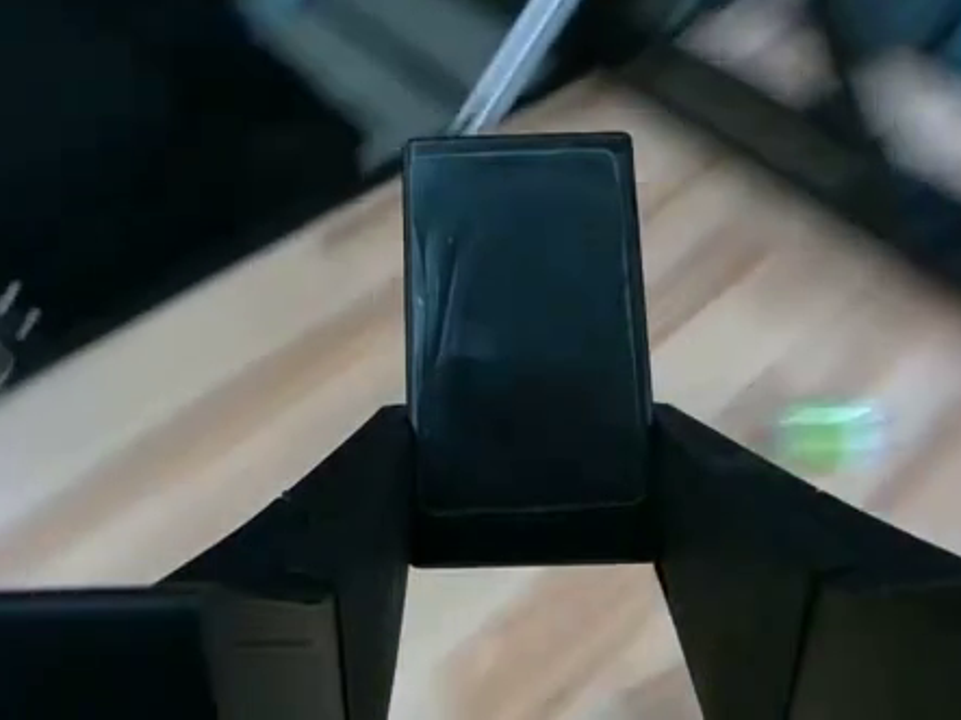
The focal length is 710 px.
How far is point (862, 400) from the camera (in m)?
0.34
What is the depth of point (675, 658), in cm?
27.1
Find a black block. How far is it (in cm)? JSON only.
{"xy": [521, 341], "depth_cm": 9.6}
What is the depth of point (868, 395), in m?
0.34
